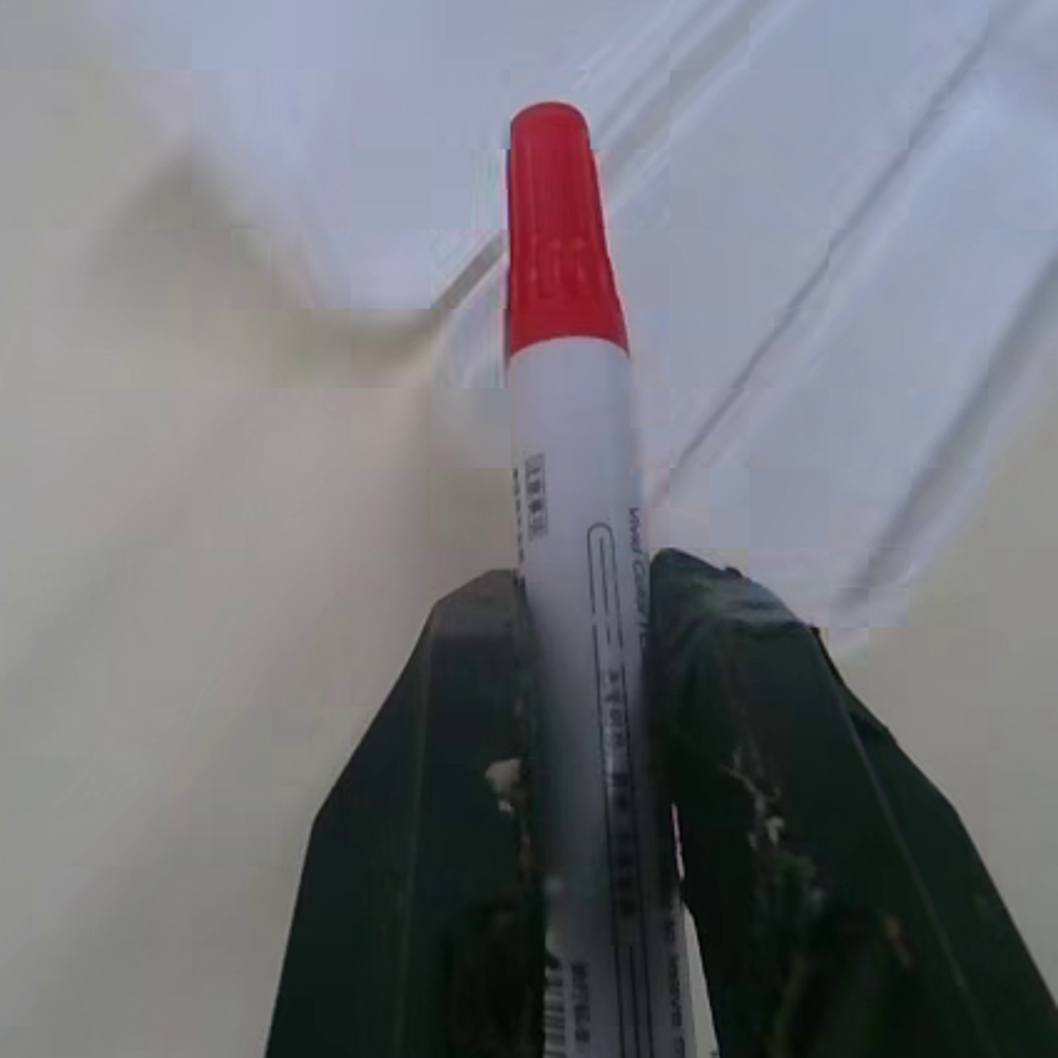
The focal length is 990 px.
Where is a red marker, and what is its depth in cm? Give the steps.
Position in the image: (573, 536)
Edges: (528, 608), (645, 602)
Apparent span = sqrt((645 - 528)^2 + (608 - 602)^2) = 117 px
Real span: about 1.1 cm
Distance from the camera = focal length * real span / apparent span = 990 * 1.1 / 117 = 9.3 cm
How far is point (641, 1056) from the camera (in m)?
0.08
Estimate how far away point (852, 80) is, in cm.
21.6
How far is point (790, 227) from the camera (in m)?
0.20
